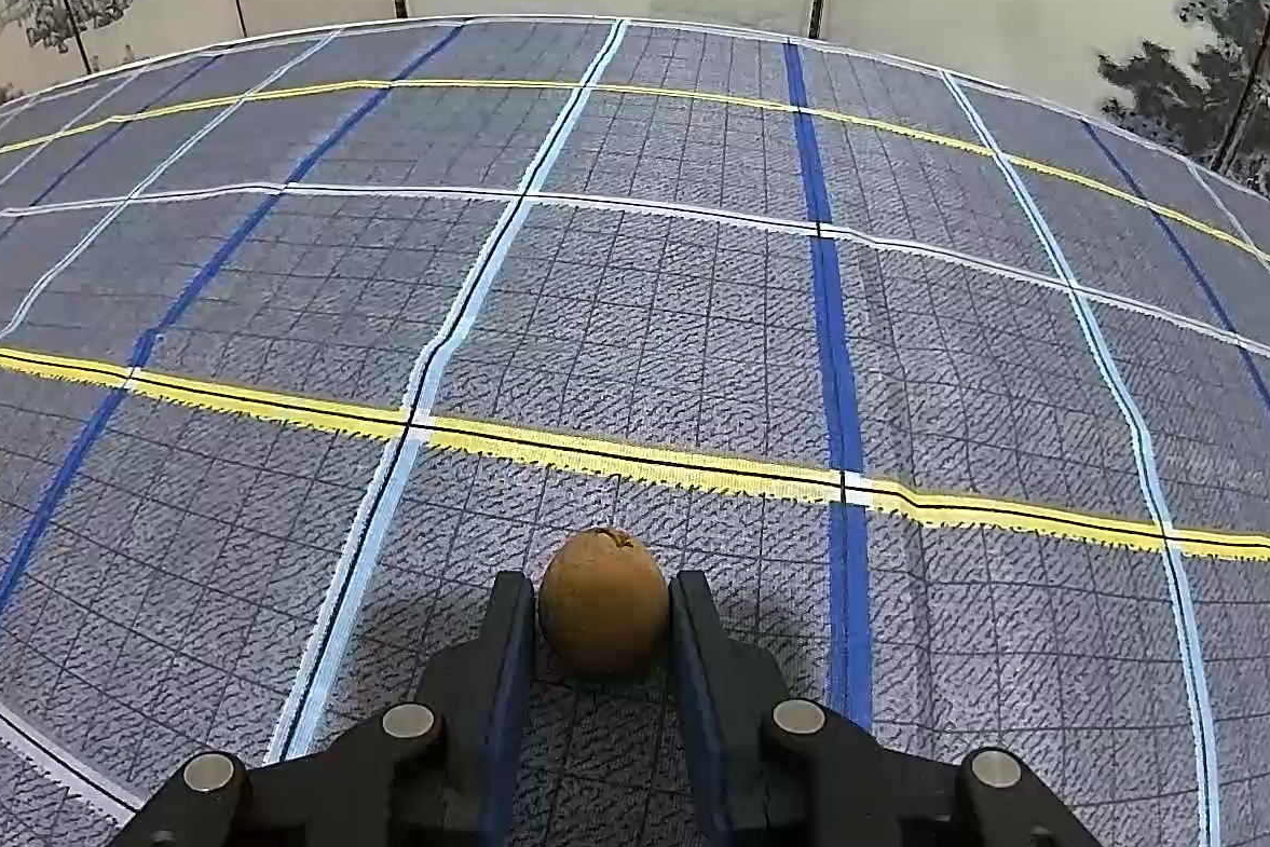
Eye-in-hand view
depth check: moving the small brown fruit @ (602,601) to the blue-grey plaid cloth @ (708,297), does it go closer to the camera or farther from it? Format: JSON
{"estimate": "farther"}
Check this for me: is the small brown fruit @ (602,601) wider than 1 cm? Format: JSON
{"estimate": true}
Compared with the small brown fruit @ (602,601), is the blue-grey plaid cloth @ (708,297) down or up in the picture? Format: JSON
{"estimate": "up"}
